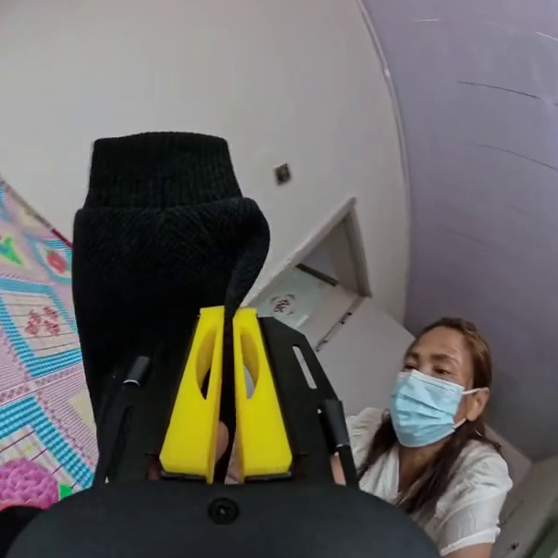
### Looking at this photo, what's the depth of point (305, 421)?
7.0 cm.

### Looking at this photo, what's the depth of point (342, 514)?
4.1 cm.

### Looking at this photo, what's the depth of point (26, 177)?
58.2 cm.

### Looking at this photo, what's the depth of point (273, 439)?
6.3 cm.

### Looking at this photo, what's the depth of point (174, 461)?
5.2 cm.

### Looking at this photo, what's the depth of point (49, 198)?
66.9 cm.

